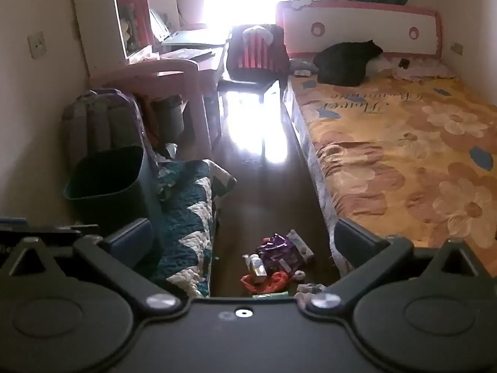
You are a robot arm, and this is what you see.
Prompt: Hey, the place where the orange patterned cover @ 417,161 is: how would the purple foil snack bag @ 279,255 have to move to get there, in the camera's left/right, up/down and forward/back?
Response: Right 56.6 centimetres; up 39.0 centimetres; back 12.0 centimetres.

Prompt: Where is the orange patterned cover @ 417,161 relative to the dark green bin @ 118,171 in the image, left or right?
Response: Right.

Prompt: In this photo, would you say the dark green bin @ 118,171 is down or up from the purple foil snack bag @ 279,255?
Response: Up.

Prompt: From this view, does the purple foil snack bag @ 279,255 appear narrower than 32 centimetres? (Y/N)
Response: Y.

